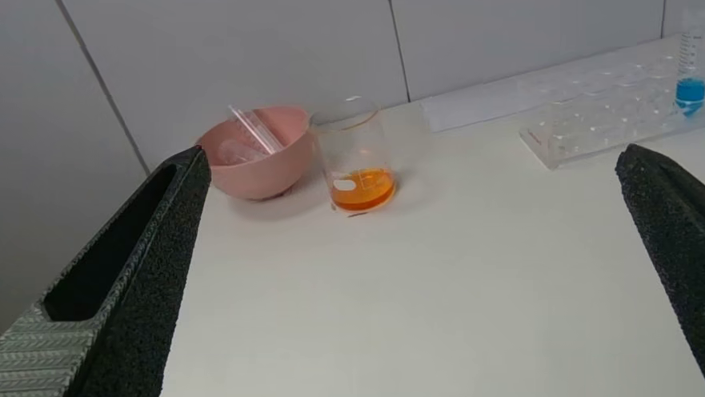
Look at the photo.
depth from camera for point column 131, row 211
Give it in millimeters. Looks like 98 millimeters.
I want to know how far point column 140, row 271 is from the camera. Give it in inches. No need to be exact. 3 inches or so.
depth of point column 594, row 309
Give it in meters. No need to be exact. About 0.39 meters.
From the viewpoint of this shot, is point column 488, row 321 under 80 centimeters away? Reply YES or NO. YES
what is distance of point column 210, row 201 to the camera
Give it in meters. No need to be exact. Somewhere near 0.66 meters.
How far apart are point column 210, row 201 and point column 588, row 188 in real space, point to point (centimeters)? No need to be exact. Looks like 44 centimeters.
